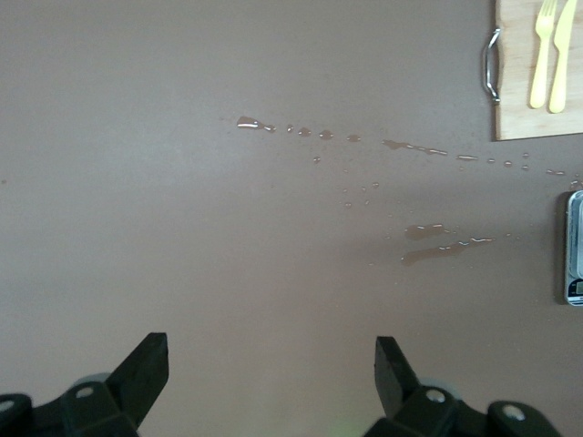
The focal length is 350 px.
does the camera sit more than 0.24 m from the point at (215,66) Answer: Yes.
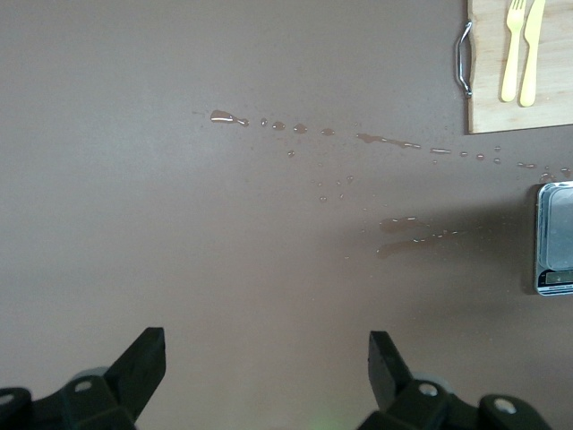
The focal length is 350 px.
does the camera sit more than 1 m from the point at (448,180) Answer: No.
